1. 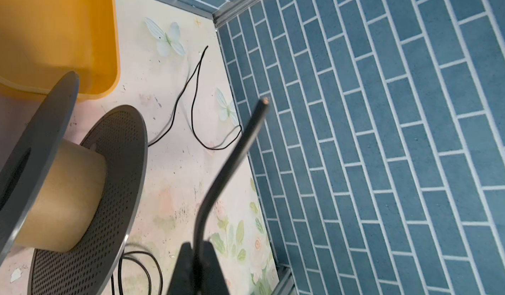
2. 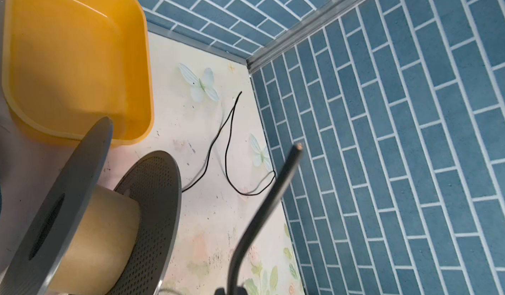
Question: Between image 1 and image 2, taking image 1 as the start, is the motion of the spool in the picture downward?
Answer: yes

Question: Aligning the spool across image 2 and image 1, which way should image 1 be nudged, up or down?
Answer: down

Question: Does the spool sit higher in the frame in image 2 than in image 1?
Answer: no

